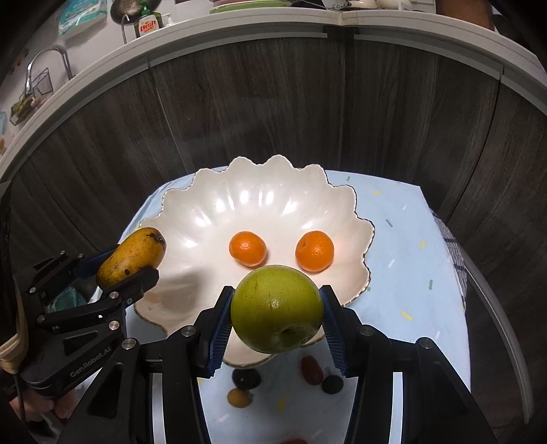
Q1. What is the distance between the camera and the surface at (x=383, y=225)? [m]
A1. about 0.286 metres

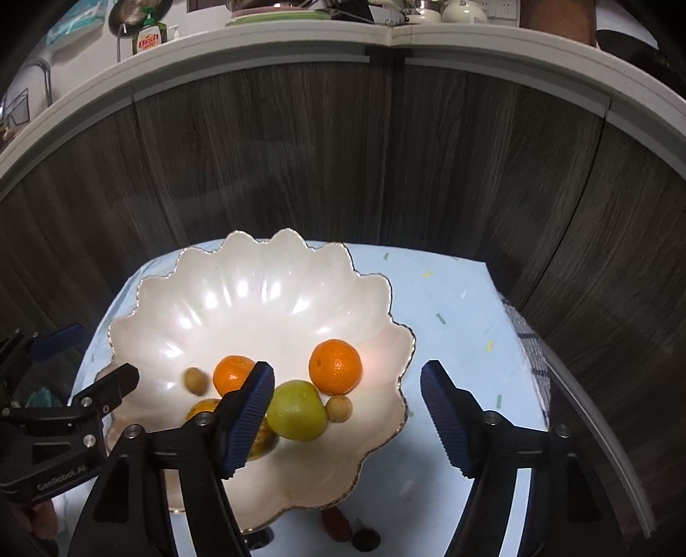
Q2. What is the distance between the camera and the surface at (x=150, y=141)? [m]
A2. about 0.288 metres

